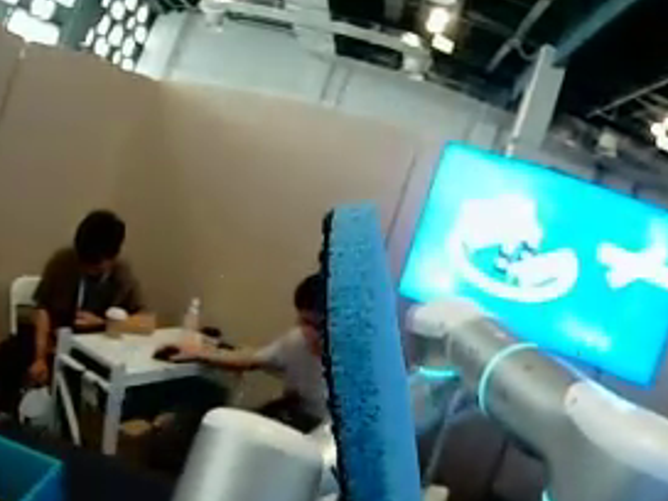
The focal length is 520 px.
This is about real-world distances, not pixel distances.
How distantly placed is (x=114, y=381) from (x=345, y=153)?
4.472 feet

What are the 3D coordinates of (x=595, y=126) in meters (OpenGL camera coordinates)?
(3.617, 1.953, -6.683)

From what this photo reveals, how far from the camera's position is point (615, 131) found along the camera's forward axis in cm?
656.3

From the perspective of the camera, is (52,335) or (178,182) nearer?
(52,335)

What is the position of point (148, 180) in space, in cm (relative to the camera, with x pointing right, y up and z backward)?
(-96.6, 39.6, -259.3)

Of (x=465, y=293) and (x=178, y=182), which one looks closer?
(x=465, y=293)

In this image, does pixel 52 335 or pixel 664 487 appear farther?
pixel 52 335

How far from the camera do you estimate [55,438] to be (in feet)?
3.35

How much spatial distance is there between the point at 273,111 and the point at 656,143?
614.2 cm

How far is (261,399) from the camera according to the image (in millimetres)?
2258

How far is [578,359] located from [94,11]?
6.32 metres

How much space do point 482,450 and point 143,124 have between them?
237.7 centimetres

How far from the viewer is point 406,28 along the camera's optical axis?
6.42 metres

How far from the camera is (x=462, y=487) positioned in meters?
1.95

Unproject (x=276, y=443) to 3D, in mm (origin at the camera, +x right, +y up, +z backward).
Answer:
(-41, -127, -330)

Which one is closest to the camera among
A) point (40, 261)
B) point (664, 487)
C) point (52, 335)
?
point (664, 487)

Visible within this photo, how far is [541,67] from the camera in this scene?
18.164 ft

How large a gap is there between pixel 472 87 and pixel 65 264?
20.230ft

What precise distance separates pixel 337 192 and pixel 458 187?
0.58 meters

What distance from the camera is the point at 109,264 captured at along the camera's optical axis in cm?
208.1

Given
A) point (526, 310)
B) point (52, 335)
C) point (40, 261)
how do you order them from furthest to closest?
1. point (40, 261)
2. point (52, 335)
3. point (526, 310)

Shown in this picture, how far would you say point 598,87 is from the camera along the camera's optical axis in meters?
5.81

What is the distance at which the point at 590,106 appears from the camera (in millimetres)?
6140
